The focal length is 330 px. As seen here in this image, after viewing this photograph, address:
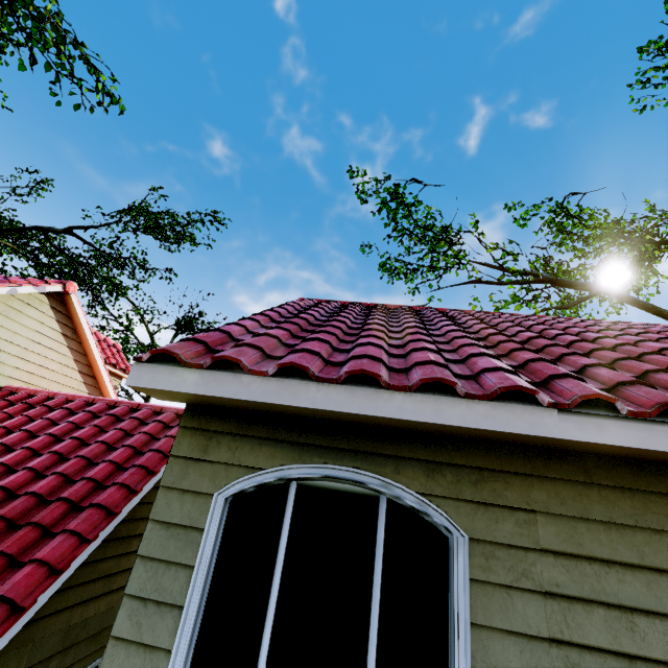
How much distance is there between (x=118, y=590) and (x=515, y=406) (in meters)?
6.72

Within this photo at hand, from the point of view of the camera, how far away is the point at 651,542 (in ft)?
7.73

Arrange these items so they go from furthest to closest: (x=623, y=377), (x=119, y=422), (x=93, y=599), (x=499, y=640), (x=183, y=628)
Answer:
1. (x=119, y=422)
2. (x=93, y=599)
3. (x=623, y=377)
4. (x=183, y=628)
5. (x=499, y=640)

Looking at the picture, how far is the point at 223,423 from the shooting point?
301 centimetres

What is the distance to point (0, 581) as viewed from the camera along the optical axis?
3859mm

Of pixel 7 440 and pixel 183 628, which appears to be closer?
pixel 183 628

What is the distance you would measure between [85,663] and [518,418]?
6.90m

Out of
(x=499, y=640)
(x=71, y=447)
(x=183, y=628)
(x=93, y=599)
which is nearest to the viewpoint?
(x=499, y=640)

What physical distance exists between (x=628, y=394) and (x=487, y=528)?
1461mm

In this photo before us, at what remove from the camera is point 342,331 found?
14.0ft

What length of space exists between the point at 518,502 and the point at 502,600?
649 millimetres

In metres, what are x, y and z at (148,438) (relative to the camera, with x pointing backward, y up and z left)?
(-6.36, -2.00, 3.53)

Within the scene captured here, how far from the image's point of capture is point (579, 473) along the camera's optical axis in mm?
2574

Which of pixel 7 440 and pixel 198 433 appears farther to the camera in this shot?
pixel 7 440

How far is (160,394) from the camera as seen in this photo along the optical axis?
289 centimetres

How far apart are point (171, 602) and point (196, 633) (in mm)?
276

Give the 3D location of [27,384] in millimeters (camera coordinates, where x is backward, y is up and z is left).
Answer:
(-8531, -1293, 7825)

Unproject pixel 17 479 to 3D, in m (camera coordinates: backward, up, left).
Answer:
(-5.21, -2.27, 4.94)

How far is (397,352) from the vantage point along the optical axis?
3.47 m

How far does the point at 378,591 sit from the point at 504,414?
156 cm

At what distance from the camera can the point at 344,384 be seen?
2.58 m

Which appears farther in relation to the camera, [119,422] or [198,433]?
[119,422]

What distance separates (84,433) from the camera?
6344 mm
